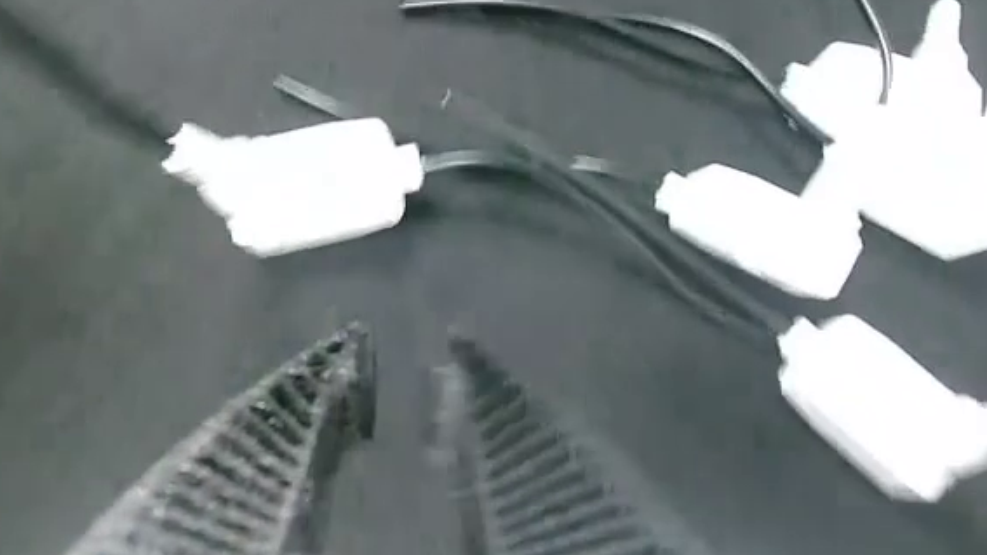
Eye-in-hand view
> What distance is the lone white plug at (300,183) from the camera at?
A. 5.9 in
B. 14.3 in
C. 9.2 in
C. 9.2 in
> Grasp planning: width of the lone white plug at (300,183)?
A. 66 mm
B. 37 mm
B. 37 mm
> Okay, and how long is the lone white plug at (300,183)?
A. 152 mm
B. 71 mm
B. 71 mm
